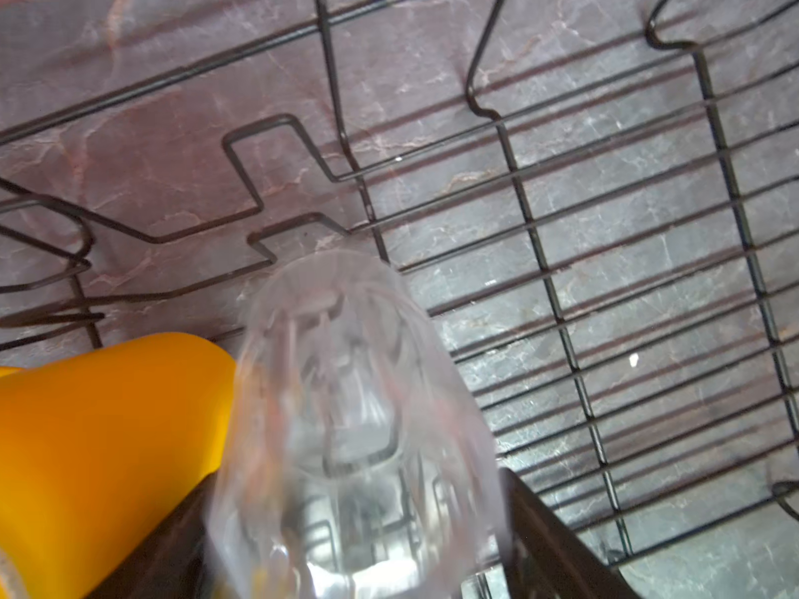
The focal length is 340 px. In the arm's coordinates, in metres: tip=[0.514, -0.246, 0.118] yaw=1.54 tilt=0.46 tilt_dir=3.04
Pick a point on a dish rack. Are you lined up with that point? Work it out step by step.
Dish rack: at (687, 419)
Where the gripper would land: (353, 389)
Error right in the image ≈ 0.202 m
Error up in the image ≈ -0.021 m
Image right, in the arm's axes = (cos(yaw), sin(yaw)) = (cos(1.54), sin(1.54)) = (0.031, 1.000)
Image up, in the arm's axes = (-sin(yaw), cos(yaw)) = (-1.000, 0.031)
Move = error right × image right + error up × image up = 0.202 × (0.031, 1.000) + (-0.021) × (-1.000, 0.031) = (0.027, 0.201) m
Target = tip + move = (0.514, -0.246) + (0.027, 0.201) = (0.541, -0.045) m
Length of the move = √(0.027² + 0.201²) = 0.203 m
Lined up (within 0.02 m)? 0.203 ≥ 0.02, so no
